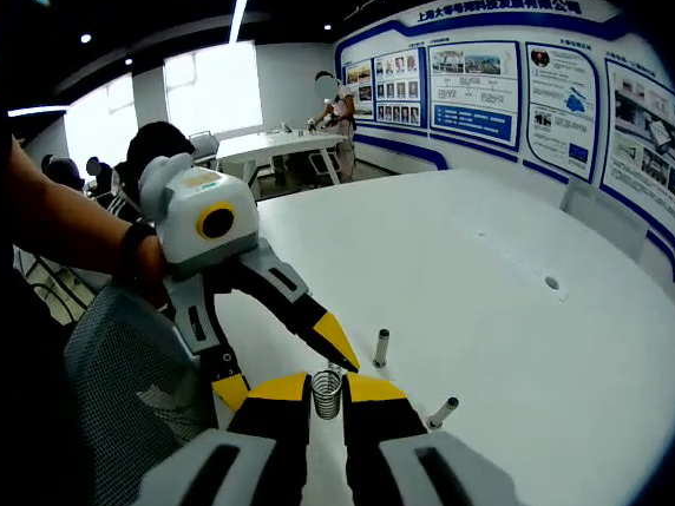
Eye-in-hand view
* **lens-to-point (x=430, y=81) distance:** 224.0 centimeters
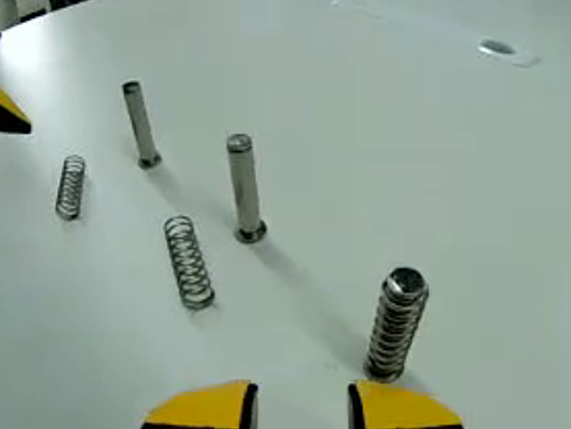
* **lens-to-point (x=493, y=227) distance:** 22.6 centimeters
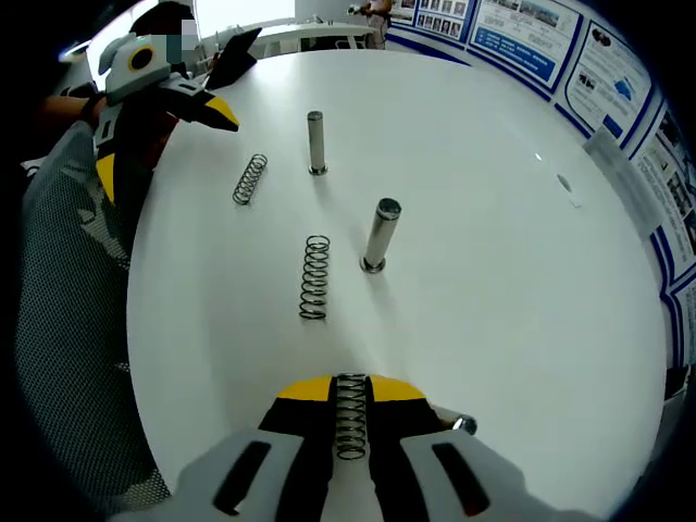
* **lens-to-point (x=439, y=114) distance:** 26.5 centimeters
